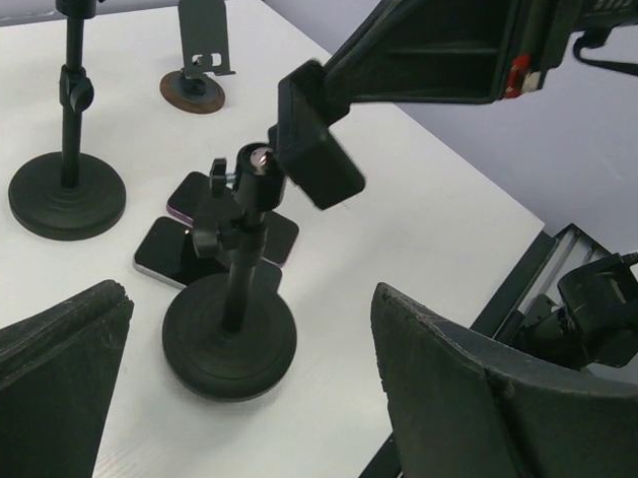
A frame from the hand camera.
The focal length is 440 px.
How far forward, along the gripper's axis, is the phone located at 188,196 from the tips of the jaws?
A: 0.53 m
B: 0.27 m
C: 2.05 m
D: 1.04 m
=> B: 0.27 m
How far forward, along the gripper's axis, is the bare stand located at 66,193 from the tips of the jaws?
A: 0.23 m
B: 0.13 m
C: 0.39 m
=> A: 0.23 m
Left or right: which way must the jaws travel to line up with the phone located at 188,196?
A: right
B: left
=> B: left
What lateral correction lines the TCP up with the bare stand located at 66,193?
A: left by 0.19 m
B: right by 0.19 m
=> A: left by 0.19 m
